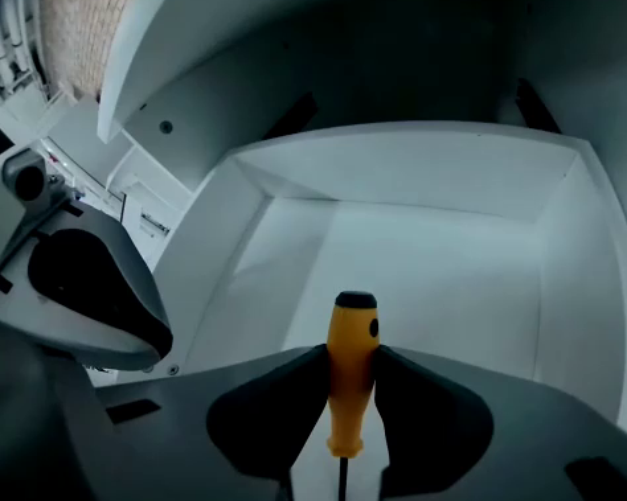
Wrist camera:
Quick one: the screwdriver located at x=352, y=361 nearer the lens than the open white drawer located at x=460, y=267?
Yep
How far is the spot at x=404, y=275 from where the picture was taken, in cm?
Around 14.6 centimetres
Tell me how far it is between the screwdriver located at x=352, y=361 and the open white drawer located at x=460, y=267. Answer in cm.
Around 10.7 centimetres
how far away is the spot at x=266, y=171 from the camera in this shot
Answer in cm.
Around 22.0 centimetres
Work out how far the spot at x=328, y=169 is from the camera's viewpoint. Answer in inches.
Around 7.1 inches
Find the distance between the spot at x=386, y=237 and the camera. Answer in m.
Around 0.167 metres
